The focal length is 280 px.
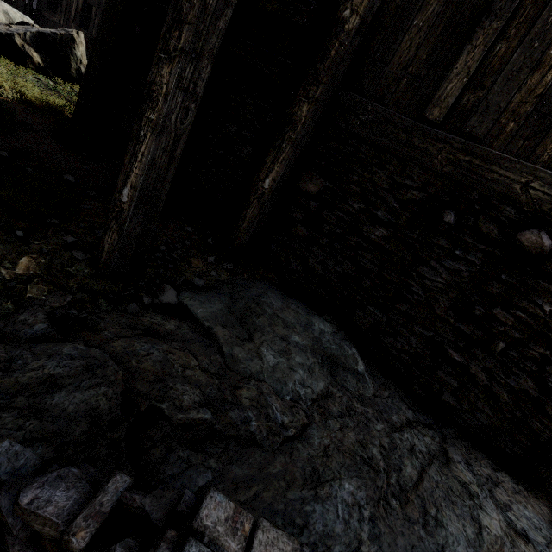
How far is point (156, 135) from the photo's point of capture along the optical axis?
2.39m

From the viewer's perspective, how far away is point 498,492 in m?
2.93

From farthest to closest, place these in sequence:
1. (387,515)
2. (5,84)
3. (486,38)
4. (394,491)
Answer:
(5,84)
(486,38)
(394,491)
(387,515)

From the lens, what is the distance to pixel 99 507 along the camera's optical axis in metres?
1.04

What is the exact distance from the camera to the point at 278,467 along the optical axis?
206cm

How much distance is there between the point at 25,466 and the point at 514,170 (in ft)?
15.4

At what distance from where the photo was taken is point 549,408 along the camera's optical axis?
10.4 feet

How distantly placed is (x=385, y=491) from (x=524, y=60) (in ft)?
14.5

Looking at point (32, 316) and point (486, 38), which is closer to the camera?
point (32, 316)

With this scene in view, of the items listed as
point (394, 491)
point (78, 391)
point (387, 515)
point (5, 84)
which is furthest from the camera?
point (5, 84)

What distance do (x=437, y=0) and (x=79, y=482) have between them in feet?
17.3

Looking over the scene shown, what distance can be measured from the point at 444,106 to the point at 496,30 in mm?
806

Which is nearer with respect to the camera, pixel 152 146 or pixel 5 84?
pixel 152 146

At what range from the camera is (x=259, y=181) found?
162 inches

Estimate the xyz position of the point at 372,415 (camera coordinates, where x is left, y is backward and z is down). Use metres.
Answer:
(-1.05, -3.03, 1.53)

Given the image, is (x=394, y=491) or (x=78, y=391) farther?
(x=394, y=491)

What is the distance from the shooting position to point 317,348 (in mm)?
3383

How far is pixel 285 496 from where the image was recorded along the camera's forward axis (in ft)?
6.26

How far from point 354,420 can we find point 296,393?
2.30 feet

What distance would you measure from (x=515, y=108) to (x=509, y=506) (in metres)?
4.18

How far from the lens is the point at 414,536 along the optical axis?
2086mm

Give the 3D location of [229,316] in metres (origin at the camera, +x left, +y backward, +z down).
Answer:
(0.54, -3.24, 0.47)

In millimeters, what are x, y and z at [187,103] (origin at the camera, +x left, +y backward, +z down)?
(759, -2371, -1486)
